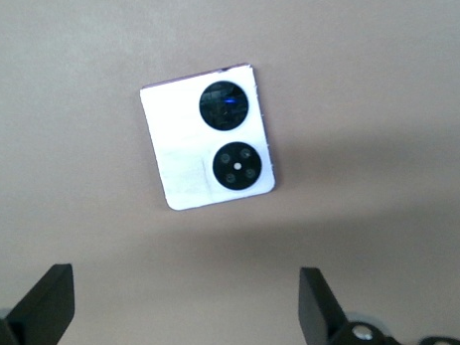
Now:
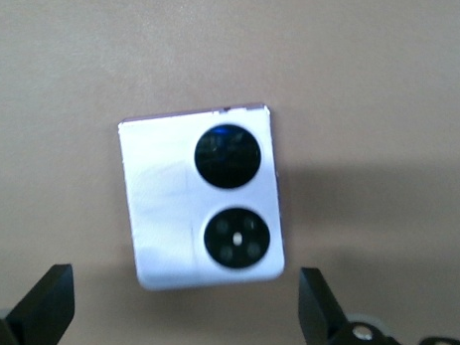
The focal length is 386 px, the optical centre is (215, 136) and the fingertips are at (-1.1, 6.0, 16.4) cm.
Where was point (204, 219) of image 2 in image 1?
[211, 154]
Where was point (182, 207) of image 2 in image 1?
[194, 147]
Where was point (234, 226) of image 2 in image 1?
[234, 156]
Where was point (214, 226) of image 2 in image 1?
[219, 158]
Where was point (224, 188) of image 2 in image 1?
[223, 130]
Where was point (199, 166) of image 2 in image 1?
[203, 115]
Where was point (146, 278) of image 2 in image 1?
[174, 203]
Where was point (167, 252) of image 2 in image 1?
[187, 181]
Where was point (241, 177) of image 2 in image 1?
[236, 120]
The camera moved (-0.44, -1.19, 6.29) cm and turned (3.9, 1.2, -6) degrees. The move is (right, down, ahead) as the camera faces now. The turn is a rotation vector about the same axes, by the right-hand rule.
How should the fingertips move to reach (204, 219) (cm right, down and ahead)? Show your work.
In image 1: (211, 154)
Lens distortion: small
With the camera's turn undone = (211, 154) rotated by (-3.9, -1.2, 6) degrees = (200, 179)
Shift in y = 179 - 219 = -40 px
Pixels from centre = 179 - 136 = 43 px
Depth = (focal length * move down - pixels from centre * move ahead) / shift = (386 * (-1.19) - 43 * 6.29) / (-40) = (-459.34 - 270.47) / (-40) = -729.81 / (-40) = 18.2 cm
Right of the camera = (x - centre x) * depth / focal length = (204 - 215) * 18.2 / 386 = -0.5 cm
Down from the camera = (y - centre y) * depth / focal length = (219 - 136) * 18.2 / 386 = 3.9 cm
Offset = (right, down, depth) - fingertips = (-0.5, 3.9, 18.2) - (-1.1, 6.0, 16.4) = (0.6, -2.1, 1.8) cm
If I closed now, would that point be between the fingertips? no
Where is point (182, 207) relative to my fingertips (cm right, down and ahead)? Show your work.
In image 1: (194, 147)
Lens distortion: small
With the camera's turn undone = (194, 147) rotated by (-3.9, -1.2, 6) degrees = (183, 171)
Shift in y = 171 - 207 = -36 px
Pixels from centre = 171 - 136 = 35 px
Depth = (focal length * move down - pixels from centre * move ahead) / shift = (386 * (-1.19) - 35 * 6.29) / (-36) = (-459.34 - 220.15) / (-36) = -679.49 / (-36) = 18.9 cm
Right of the camera = (x - centre x) * depth / focal length = (182 - 215) * 18.9 / 386 = -1.6 cm
Down from the camera = (y - centre y) * depth / focal length = (207 - 136) * 18.9 / 386 = 3.5 cm
Offset = (right, down, depth) - fingertips = (-1.6, 3.5, 18.9) - (-1.1, 6.0, 16.4) = (-0.5, -2.5, 2.5) cm
If I closed now, would that point be between the fingertips? no
